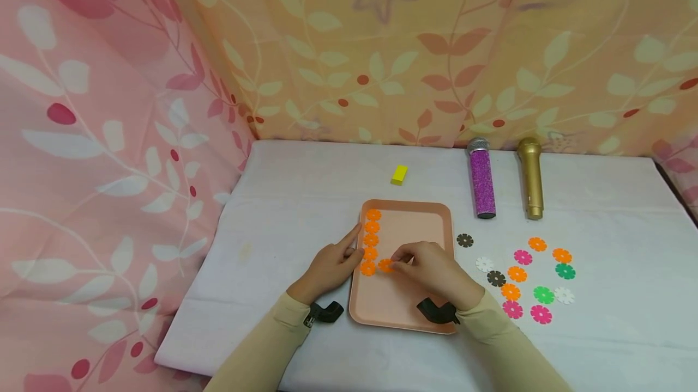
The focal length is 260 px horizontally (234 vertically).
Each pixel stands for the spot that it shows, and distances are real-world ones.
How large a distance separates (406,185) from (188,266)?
0.51m

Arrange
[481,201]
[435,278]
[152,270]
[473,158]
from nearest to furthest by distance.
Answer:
1. [435,278]
2. [152,270]
3. [481,201]
4. [473,158]

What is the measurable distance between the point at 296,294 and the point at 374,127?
46.7cm

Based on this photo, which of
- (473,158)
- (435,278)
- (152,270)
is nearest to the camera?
(435,278)

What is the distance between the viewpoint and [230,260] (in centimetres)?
53.9

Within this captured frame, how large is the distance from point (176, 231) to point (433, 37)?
1.944 ft

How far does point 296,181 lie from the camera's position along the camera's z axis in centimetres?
65.4

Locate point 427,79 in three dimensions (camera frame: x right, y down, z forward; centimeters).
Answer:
(15.4, -25.9, 50.9)

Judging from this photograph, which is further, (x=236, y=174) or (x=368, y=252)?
(x=236, y=174)

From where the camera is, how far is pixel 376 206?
0.58 meters

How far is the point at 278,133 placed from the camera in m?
0.72

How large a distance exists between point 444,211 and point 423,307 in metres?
0.23

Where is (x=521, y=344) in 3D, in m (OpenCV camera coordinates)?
(0.211, 0.204, 0.315)

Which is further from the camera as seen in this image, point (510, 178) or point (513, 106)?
point (510, 178)

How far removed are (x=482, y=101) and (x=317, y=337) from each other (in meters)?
0.63

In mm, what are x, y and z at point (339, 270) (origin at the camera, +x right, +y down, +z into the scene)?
(-19, 146, 452)

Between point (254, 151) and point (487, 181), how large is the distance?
1.932ft

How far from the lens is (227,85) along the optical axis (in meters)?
0.60

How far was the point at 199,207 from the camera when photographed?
0.51 metres

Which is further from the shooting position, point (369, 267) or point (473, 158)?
point (473, 158)

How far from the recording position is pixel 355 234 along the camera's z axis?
1.638 feet

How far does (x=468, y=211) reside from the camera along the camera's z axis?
575 millimetres

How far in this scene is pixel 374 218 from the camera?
22.64 inches
